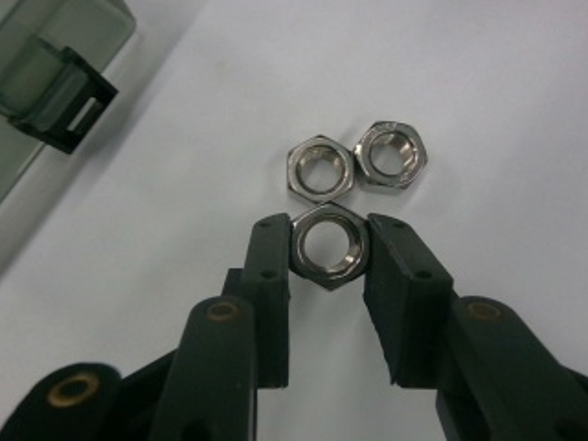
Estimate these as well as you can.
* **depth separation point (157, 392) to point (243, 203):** 0.071m
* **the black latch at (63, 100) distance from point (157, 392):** 0.090m
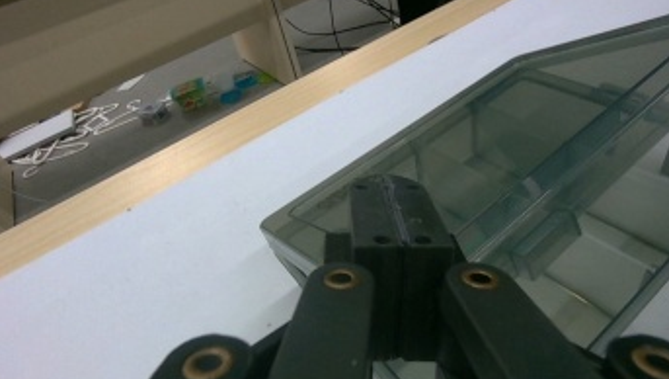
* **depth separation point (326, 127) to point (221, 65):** 1.831m
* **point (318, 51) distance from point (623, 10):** 1.720m
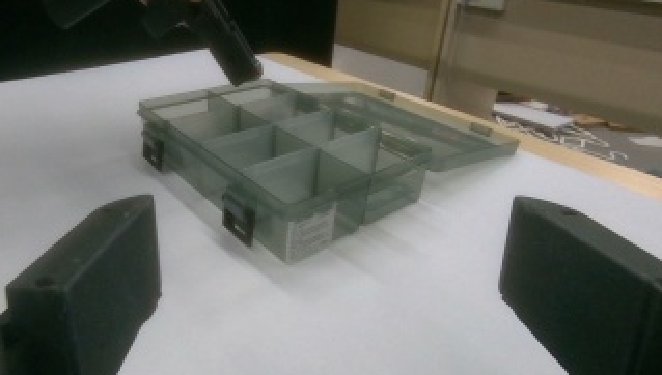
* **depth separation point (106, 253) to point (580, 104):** 1.494m
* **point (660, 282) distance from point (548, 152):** 0.448m
